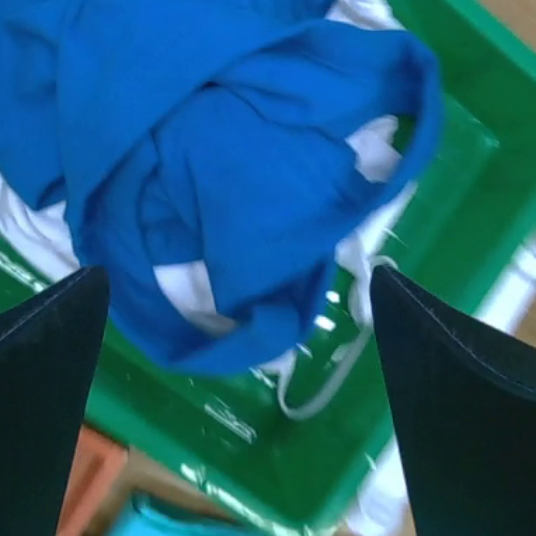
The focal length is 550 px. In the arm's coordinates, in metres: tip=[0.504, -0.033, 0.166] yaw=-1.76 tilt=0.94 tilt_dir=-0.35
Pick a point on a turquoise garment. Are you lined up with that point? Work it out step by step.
Turquoise garment: at (150, 519)
Where the gripper would land if it went straight down: (202, 264)
Error right in the picture ≈ -0.021 m
Error up in the picture ≈ -0.125 m
Picture right, in the arm's axes = (cos(yaw), sin(yaw)) = (cos(-1.76), sin(-1.76)) = (-0.188, -0.982)
Picture up, in the arm's axes = (-sin(yaw), cos(yaw)) = (0.982, -0.188)
Move = error right × picture right + error up × picture up = -0.021 × (-0.188, -0.982) + (-0.125) × (0.982, -0.188) = (-0.119, 0.044) m
New position = tip + move = (0.504, -0.033) + (-0.119, 0.044) = (0.385, 0.011) m
Length of the move = √((-0.119)² + 0.044²) = 0.127 m
Lined up (within 0.02 m)? 0.127 ≥ 0.02, so no
